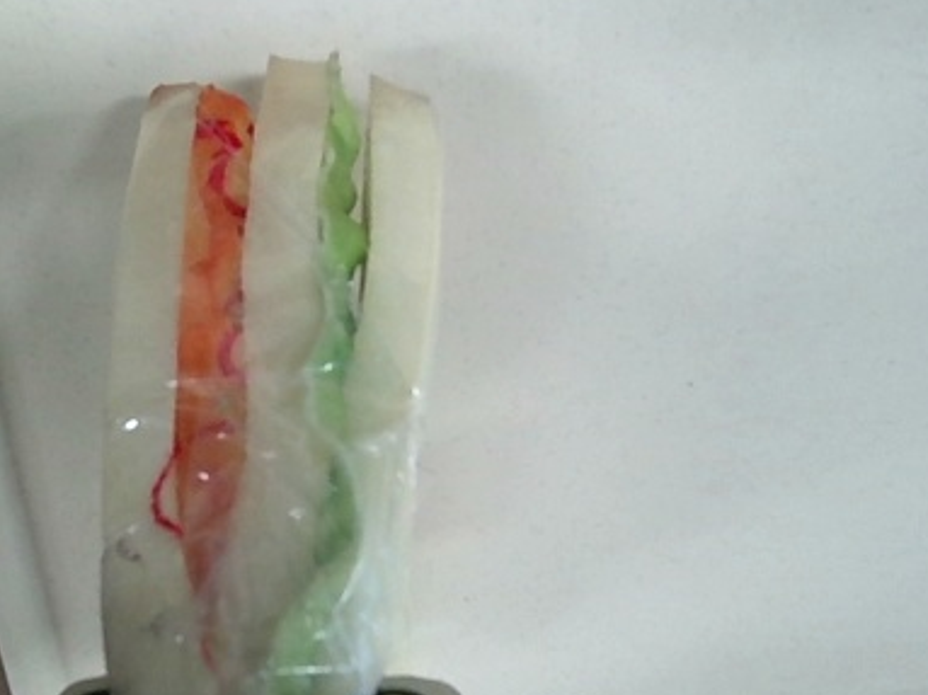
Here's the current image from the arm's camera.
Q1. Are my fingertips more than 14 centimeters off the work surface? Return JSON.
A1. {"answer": false}

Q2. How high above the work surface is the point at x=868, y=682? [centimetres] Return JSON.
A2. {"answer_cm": 0}

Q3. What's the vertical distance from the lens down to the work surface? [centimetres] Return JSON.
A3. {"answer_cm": 21}

